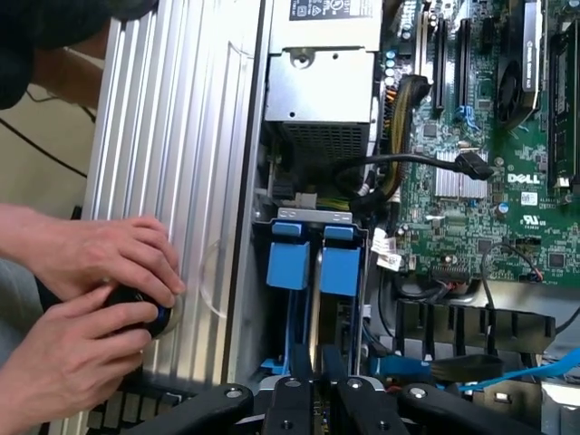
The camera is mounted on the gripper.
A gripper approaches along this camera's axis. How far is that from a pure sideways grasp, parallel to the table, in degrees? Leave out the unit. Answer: 76
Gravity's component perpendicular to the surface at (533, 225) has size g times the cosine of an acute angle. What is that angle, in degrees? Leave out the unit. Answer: 2
